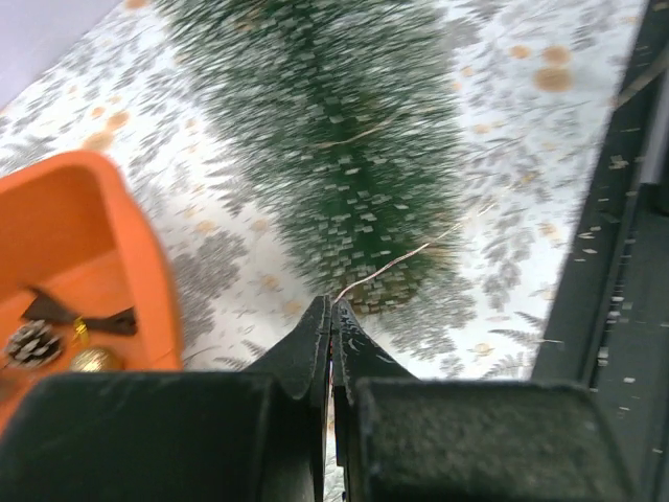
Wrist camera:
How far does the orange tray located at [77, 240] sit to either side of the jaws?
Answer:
24.0 centimeters to the left, approximately.
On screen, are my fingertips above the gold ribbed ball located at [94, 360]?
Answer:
Yes.
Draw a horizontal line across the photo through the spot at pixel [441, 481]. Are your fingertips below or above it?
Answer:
In the photo, the fingertips are above the spot at pixel [441, 481].
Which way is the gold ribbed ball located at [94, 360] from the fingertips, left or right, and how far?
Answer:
Maybe 18.9 centimeters to the left.
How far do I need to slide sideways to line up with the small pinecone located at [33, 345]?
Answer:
Looks like 24.5 centimeters to the left.
